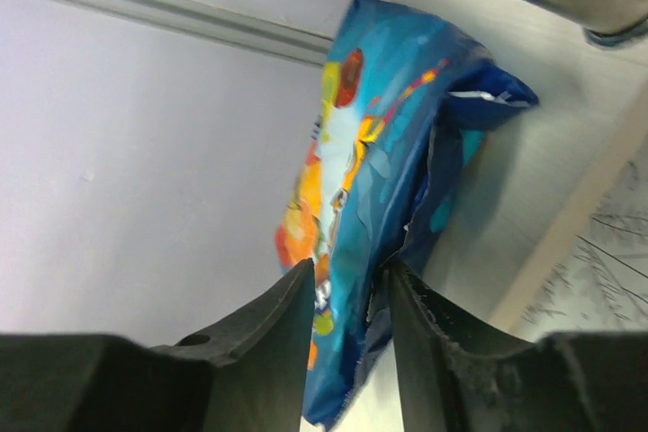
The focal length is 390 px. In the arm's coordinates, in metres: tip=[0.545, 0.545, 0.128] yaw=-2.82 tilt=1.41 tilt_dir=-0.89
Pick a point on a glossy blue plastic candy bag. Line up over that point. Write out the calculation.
Glossy blue plastic candy bag: pixel (419, 94)
Spot straight below the gripper: (350, 268)
Error right in the picture ≈ 0.046 m
Error up in the picture ≈ 0.049 m
Picture right, in the arm's axes = (cos(yaw), sin(yaw)) = (cos(-2.82), sin(-2.82)) = (-0.949, -0.316)
Picture up, in the arm's axes = (-sin(yaw), cos(yaw)) = (0.316, -0.949)
Move = error right × picture right + error up × picture up = 0.046 × (-0.949, -0.316) + 0.049 × (0.316, -0.949) = (-0.028, -0.061) m
Goal = tip + move = (0.545, 0.545) + (-0.028, -0.061) = (0.517, 0.484) m
Length of the move = √((-0.028)² + (-0.061)²) = 0.067 m
Lined up before the move (within 0.02 m)? 0.067 ≥ 0.02, so no
